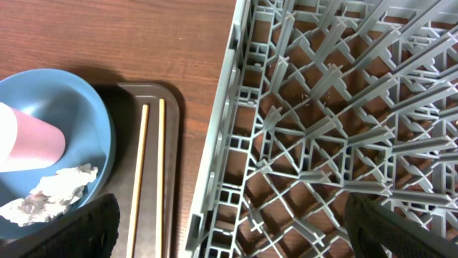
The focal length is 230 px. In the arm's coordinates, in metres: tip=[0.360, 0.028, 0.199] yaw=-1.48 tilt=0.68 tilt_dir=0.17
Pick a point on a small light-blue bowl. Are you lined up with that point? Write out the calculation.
Small light-blue bowl: pixel (46, 92)
Where the gripper would land if lowered straight down: (236, 196)
Error right in the image ≈ -0.260 m
Error up in the image ≈ 0.134 m
Image right, in the arm's axes = (cos(yaw), sin(yaw)) = (cos(-1.48), sin(-1.48)) = (0.091, -0.996)
Image up, in the arm's axes = (-sin(yaw), cos(yaw)) = (0.996, 0.091)
Move = error right × image right + error up × image up = -0.260 × (0.091, -0.996) + 0.134 × (0.996, 0.091) = (0.110, 0.271) m
Goal = tip + move = (0.360, 0.028) + (0.110, 0.271) = (0.470, 0.299) m
Length of the move = √(0.110² + 0.271²) = 0.292 m
Lined up (within 0.02 m)? 0.292 ≥ 0.02, so no
